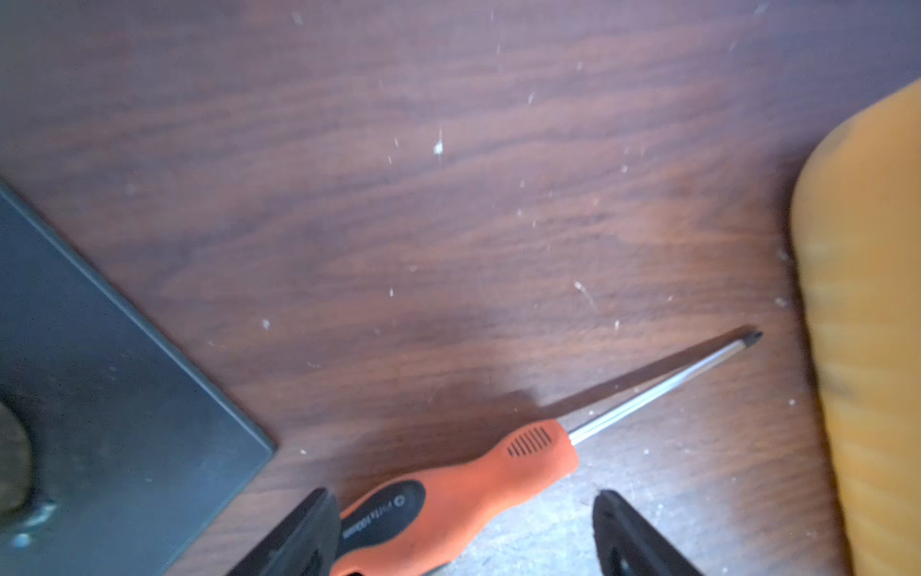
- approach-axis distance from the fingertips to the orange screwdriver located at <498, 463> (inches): 0.7
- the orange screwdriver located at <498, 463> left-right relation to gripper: right
